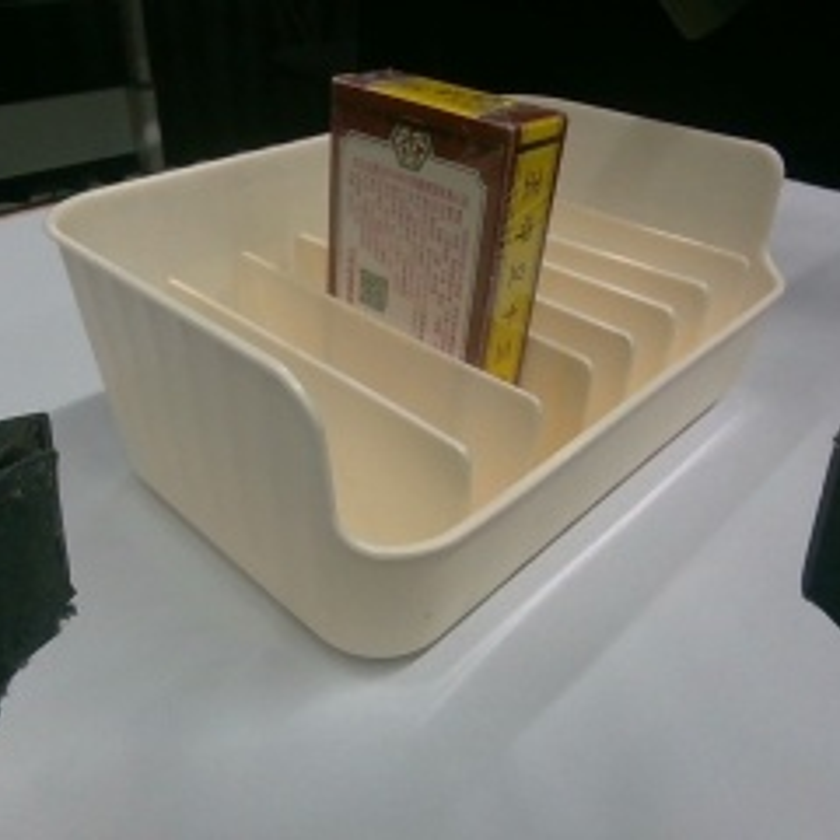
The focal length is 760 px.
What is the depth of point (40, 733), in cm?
18.4
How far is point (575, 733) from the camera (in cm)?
18.6
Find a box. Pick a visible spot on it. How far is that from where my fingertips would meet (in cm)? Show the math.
Where the fingertips would meet: at (432, 463), depth ≈ 11.2 cm
Box: at (435, 211), depth ≈ 20.0 cm
Ahead = object depth − fingertip depth = 20.0 − 11.2 = 8.8 cm
Right of the fingertips ≈ 0.9 cm
Down from the fingertips ≈ -6.1 cm
Total distance = √(ahead² + right² + down²) = √(8.8² + 0.9² + (-6.1)²) = 10.7 cm
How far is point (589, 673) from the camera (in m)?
0.201
